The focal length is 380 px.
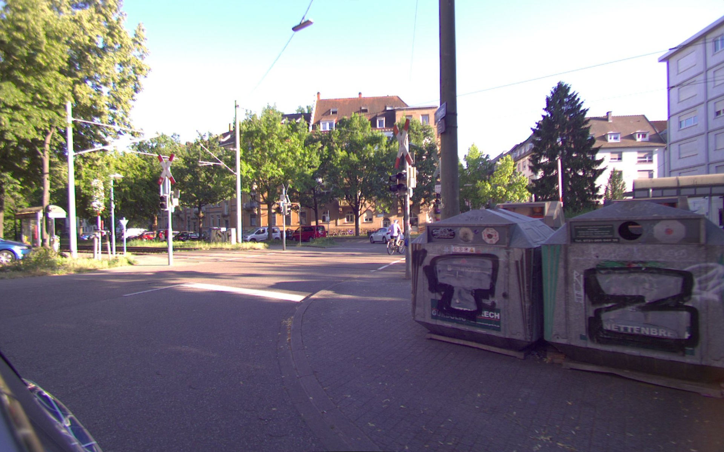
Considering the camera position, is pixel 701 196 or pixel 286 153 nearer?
pixel 701 196

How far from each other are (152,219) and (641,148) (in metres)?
67.0

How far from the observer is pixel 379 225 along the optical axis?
5962 cm

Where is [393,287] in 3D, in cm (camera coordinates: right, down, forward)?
(91, 150, 928)

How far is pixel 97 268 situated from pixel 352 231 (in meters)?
45.8

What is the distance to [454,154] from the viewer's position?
19.4ft

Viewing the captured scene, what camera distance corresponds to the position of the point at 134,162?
4229 centimetres

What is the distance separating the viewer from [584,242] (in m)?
3.62

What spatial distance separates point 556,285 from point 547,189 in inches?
1399

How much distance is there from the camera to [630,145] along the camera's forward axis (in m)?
55.7

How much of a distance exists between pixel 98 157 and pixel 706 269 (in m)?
25.9

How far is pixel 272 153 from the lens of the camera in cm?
3240

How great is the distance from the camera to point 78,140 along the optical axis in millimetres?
22404

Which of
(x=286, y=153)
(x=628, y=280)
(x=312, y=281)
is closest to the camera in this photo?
(x=628, y=280)

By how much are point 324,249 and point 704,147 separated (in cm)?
3815

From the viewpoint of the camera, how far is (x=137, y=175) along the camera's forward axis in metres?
39.6

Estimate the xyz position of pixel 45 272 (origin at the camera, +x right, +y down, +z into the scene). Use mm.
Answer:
(-11033, 1645, 13324)

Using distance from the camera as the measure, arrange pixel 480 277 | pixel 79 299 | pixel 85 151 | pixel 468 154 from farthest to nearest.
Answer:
pixel 468 154, pixel 85 151, pixel 79 299, pixel 480 277

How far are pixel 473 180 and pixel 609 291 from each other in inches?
3116

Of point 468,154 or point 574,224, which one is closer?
point 574,224

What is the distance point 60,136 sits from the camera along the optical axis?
20234mm

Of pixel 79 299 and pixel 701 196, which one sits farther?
pixel 701 196

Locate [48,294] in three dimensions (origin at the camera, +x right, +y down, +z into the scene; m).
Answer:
(-7.16, 1.58, 8.76)
